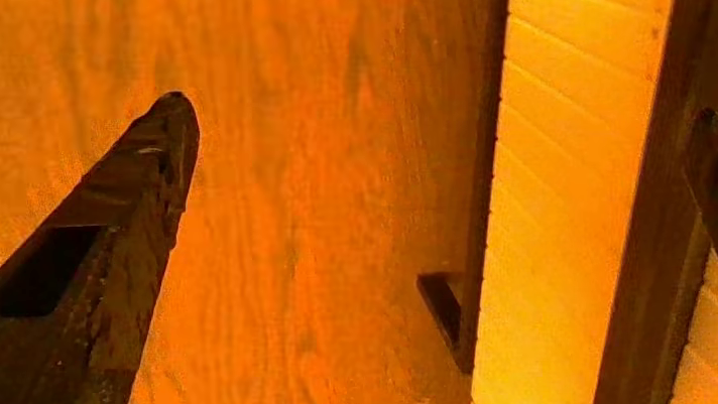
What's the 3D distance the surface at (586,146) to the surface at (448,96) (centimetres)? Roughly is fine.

Looks like 22 cm.

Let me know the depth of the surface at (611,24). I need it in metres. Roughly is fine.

0.21 m from the camera.

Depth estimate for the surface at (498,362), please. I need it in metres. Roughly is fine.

It's 0.36 m away.

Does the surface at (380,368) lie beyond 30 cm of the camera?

yep

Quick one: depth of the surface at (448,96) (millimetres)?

446 mm.

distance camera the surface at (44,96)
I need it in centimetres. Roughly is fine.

Estimated at 38 cm.

